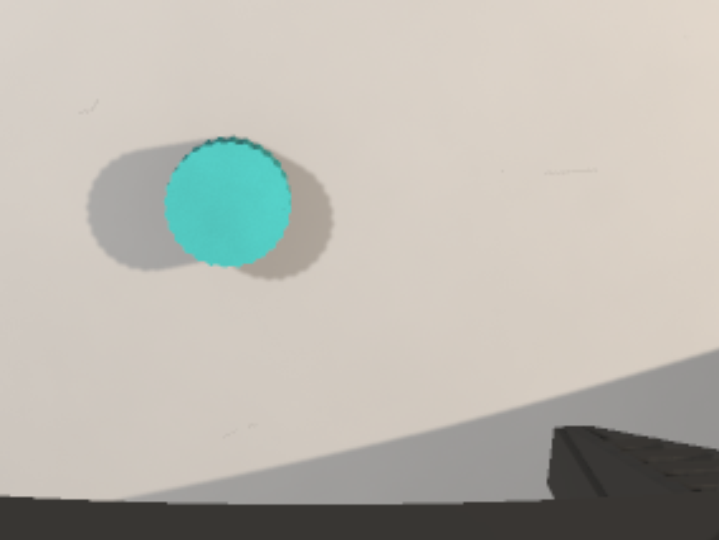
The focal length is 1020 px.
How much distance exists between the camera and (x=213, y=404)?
356 mm

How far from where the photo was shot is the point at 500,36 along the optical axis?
335 mm

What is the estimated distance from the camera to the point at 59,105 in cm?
32.8

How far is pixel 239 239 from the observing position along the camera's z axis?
32.5 cm

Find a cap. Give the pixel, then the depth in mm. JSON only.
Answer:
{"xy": [229, 201], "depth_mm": 322}

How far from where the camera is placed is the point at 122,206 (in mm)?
338
